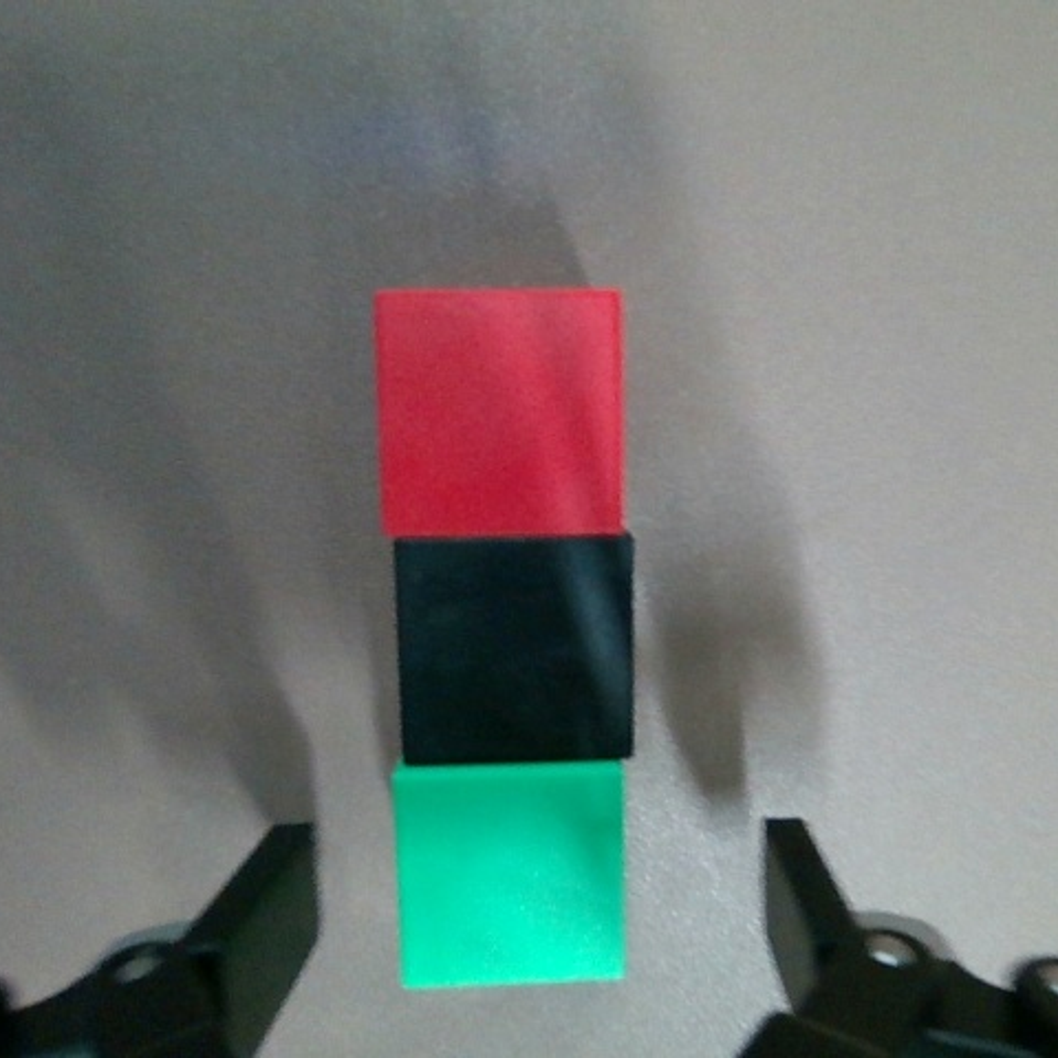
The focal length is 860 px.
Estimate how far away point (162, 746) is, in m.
0.157
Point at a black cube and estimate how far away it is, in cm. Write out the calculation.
Pixel: (514, 651)
Opposite edges: (399, 653), (630, 648)
Span in pixels = √((630 - 399)² + (653 - 648)²) = 231 px
Real span ≈ 3.5 cm
Distance = focal length × real span / span in pixels = 860 × 3.5 / 231 = 13.0 cm
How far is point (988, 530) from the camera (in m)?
0.164
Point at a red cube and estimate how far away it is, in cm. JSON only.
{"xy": [501, 411], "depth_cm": 12.2}
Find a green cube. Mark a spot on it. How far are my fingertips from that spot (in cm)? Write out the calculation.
Where the fingertips would meet: at (539, 843), depth ≈ 16.4 cm
Green cube: at (514, 876), depth ≈ 13.2 cm
Ahead = object depth - fingertip depth = 13.2 - 16.4 = -3.2 cm
Right of the fingertips ≈ -0.2 cm
Down from the fingertips ≈ -0.6 cm
Total distance = √(ahead² + right² + down²) = √((-3.2)² + (-0.2)² + (-0.6)²) = 3.3 cm
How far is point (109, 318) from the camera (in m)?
0.149
